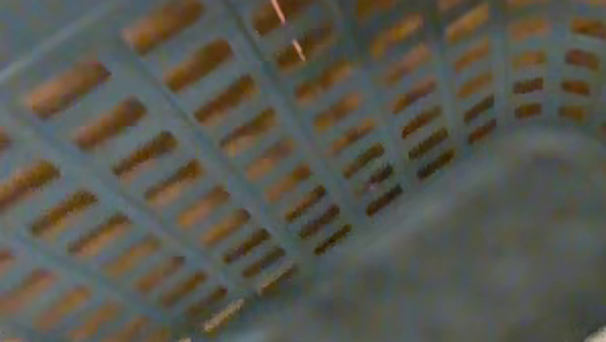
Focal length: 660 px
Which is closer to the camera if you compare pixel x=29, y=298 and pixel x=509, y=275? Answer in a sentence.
Weighing pixel x=29, y=298 against pixel x=509, y=275 for camera distance, the nearer is pixel x=29, y=298.

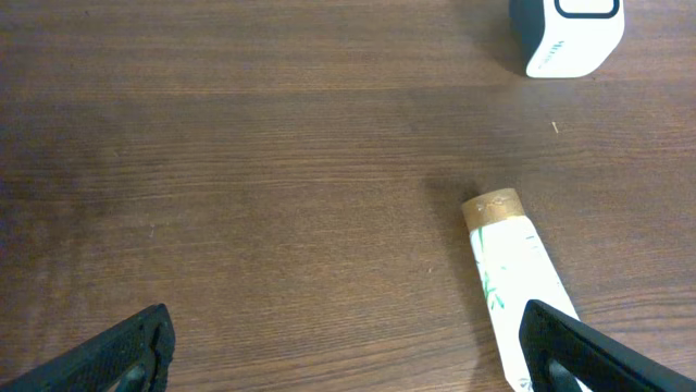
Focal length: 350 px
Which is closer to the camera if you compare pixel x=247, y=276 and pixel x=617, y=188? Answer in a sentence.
Weighing pixel x=247, y=276 against pixel x=617, y=188 for camera distance, the nearer is pixel x=247, y=276.

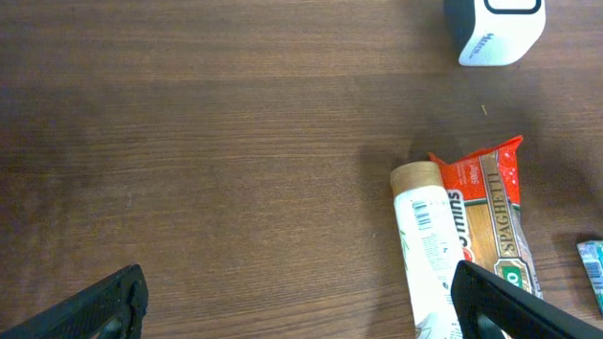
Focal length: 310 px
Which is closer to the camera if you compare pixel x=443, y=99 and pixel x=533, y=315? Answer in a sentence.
Weighing pixel x=443, y=99 against pixel x=533, y=315 for camera distance, the nearer is pixel x=533, y=315.

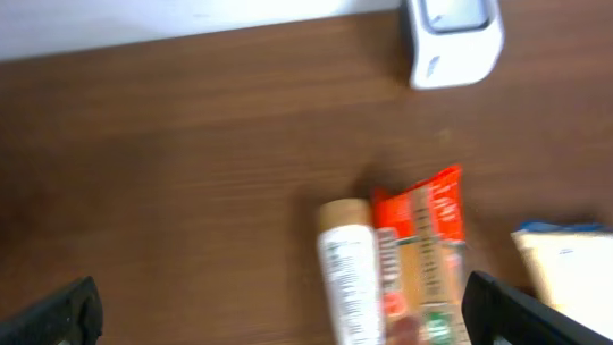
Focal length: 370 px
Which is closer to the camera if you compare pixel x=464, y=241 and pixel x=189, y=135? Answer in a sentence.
Weighing pixel x=464, y=241 against pixel x=189, y=135 for camera distance, the nearer is pixel x=464, y=241.

